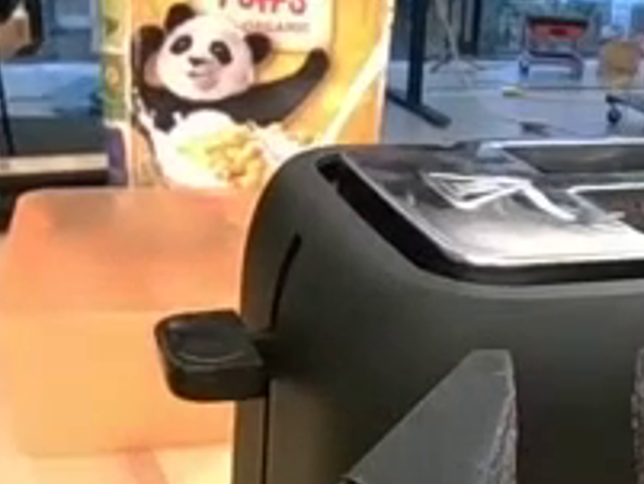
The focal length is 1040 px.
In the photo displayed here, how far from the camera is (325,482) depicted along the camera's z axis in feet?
0.65

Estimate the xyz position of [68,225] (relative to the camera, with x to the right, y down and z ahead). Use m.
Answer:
(-0.136, -0.009, 0.608)

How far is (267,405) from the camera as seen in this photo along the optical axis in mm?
240

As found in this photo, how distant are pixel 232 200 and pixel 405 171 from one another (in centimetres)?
38.5

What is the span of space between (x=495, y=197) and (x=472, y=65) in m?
3.71

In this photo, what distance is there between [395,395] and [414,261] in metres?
0.03

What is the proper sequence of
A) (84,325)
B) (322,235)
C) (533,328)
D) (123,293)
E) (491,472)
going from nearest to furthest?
(491,472), (533,328), (322,235), (84,325), (123,293)

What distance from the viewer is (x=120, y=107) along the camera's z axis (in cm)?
66.1

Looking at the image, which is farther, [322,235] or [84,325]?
[84,325]

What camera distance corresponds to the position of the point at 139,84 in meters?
0.66

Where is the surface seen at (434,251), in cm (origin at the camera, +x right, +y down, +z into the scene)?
(2.2, 0.2, 19.6)

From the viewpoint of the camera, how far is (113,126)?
66.5 cm

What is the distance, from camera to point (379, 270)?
0.651ft

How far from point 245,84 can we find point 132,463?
0.29 meters

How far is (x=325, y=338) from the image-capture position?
8.00 inches

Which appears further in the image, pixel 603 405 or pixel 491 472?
pixel 603 405

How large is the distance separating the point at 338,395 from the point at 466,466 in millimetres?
119

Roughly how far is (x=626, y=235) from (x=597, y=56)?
12.773 feet

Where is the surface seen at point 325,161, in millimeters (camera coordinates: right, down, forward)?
(2, -20, 270)

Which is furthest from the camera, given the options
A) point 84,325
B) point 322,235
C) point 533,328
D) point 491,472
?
point 84,325

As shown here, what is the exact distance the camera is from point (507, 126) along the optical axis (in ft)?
11.25

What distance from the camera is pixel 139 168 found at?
0.67 metres

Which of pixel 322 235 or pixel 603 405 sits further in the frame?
pixel 322 235
